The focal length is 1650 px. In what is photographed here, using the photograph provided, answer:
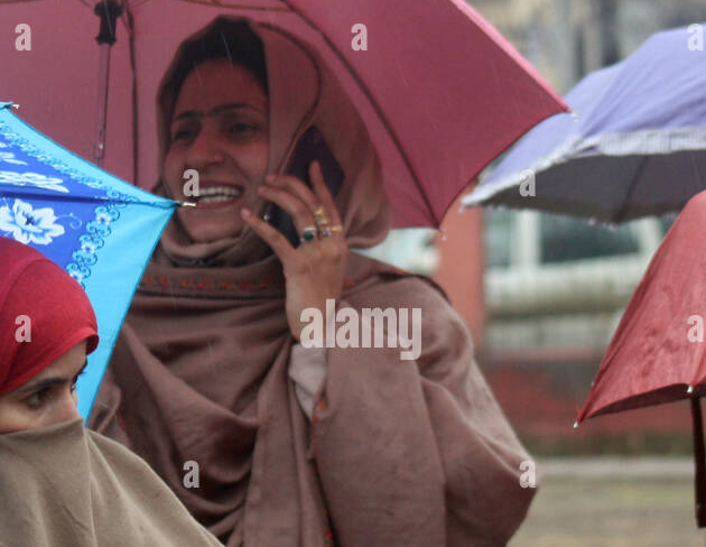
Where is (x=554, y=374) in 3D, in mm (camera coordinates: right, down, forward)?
(1945, 980, 15922)

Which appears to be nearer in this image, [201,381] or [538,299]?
[201,381]

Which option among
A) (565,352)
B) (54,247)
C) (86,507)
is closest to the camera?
(86,507)

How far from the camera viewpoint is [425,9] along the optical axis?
3055 mm

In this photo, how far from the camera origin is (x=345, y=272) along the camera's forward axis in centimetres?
307

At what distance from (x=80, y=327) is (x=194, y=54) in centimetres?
99

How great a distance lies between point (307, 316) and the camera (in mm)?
2969

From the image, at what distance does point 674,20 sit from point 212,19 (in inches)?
692

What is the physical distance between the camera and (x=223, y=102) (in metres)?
3.10

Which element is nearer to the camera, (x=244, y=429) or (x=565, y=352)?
(x=244, y=429)

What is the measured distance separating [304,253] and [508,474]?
0.54 m

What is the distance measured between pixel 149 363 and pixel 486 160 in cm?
80

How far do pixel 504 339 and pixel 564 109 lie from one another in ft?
44.0

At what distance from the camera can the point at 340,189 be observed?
314 cm

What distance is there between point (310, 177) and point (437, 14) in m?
0.38

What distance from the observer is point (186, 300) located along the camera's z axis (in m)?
3.02

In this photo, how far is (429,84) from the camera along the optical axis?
3.20 m

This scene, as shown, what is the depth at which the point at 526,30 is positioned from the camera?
20.1 metres

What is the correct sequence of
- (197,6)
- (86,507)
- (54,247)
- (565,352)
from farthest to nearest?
1. (565,352)
2. (197,6)
3. (54,247)
4. (86,507)

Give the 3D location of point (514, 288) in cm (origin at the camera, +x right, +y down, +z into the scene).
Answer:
(161, 15, 1647)

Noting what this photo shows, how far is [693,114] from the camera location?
13.7 feet

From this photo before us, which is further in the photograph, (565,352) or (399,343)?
(565,352)

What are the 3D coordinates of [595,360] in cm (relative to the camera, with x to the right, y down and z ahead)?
(237, 85, 1608)
